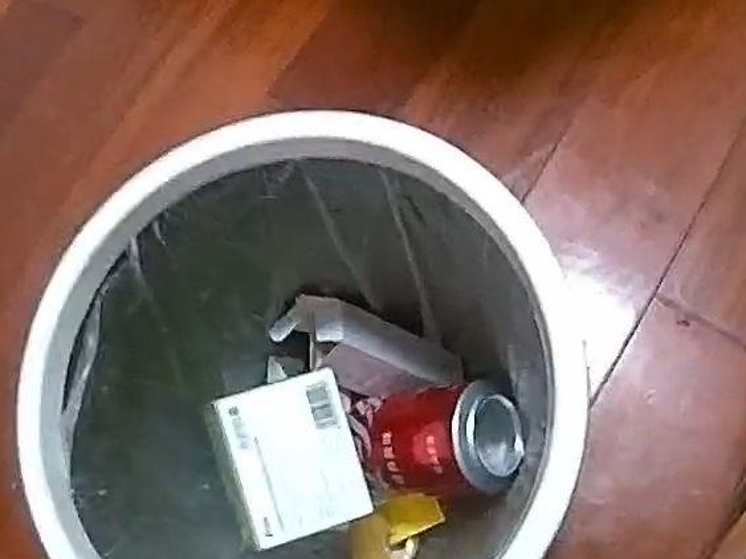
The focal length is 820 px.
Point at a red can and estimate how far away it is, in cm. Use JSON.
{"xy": [456, 440], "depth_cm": 44.3}
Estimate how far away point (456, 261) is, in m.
0.397
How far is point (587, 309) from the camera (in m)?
0.592
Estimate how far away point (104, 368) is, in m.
0.384
